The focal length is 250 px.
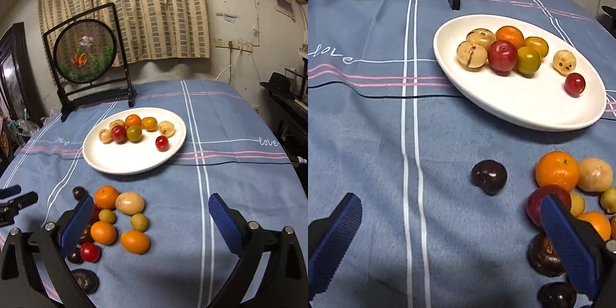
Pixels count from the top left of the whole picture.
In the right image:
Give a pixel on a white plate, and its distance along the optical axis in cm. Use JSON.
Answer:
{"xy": [535, 109], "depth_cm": 29.4}

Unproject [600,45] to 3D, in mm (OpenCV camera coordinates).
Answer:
(312, -231, 450)

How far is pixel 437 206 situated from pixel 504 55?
204mm

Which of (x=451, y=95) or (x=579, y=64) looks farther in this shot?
(x=579, y=64)

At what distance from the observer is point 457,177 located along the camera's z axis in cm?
22.8

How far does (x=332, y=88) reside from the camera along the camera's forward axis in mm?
243

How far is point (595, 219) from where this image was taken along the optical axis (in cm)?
18.8

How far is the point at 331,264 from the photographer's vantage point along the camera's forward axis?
7.8cm

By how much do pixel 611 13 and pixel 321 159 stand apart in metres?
1.422

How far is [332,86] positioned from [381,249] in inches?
7.35

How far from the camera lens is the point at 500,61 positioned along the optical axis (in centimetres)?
29.6

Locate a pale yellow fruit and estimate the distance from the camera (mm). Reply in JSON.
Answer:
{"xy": [596, 174], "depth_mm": 222}

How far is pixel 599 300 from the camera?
0.170 ft

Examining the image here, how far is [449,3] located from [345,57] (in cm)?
28.3

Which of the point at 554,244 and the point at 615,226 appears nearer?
the point at 554,244

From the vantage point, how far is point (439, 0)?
1.503ft

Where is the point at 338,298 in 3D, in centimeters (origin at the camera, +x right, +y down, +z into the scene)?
(-8.8, 10.9, 14.3)

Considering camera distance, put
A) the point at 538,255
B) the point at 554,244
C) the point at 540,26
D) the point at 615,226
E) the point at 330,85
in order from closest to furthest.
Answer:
the point at 554,244, the point at 538,255, the point at 615,226, the point at 330,85, the point at 540,26

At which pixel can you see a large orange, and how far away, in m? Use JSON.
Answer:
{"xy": [557, 170], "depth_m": 0.216}

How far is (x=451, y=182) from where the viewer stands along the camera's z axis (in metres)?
0.223
